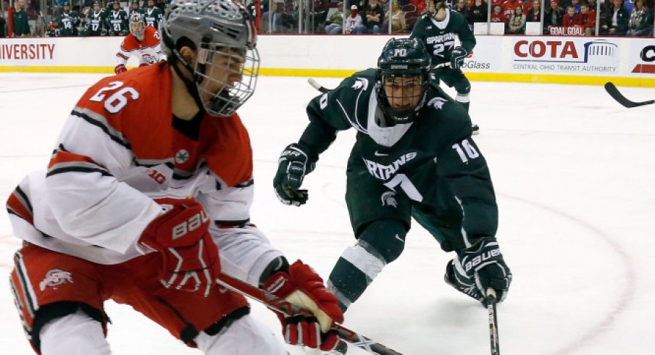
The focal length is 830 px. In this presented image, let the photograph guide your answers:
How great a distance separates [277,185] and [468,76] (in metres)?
9.24

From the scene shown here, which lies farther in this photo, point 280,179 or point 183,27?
point 280,179

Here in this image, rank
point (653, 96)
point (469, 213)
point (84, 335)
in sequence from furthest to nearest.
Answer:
point (653, 96) → point (469, 213) → point (84, 335)

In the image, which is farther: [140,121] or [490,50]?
[490,50]

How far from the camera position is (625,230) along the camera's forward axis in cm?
389

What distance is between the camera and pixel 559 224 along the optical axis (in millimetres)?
3996

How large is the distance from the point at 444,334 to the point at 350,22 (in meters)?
10.2

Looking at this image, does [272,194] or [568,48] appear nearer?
[272,194]

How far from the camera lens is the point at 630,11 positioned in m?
10.5

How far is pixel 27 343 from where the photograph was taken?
97.6 inches

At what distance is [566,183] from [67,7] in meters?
12.2

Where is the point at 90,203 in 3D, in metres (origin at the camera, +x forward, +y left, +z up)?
(1.54, 0.44, -0.05)

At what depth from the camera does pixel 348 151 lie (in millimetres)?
6102

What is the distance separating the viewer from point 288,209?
431cm

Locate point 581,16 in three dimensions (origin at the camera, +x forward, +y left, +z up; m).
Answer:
(10.81, -3.33, 2.11)

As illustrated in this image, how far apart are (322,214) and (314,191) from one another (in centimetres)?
52

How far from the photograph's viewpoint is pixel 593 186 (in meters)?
4.85

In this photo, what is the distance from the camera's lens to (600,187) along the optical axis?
15.8 feet

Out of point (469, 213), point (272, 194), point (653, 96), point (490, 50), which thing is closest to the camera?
point (469, 213)

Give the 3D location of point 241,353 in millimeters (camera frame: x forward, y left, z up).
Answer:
(1780, 185, -379)

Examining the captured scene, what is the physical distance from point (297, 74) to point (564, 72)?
4.03 meters

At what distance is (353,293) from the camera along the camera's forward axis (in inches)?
100

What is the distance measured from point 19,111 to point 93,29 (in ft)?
20.1
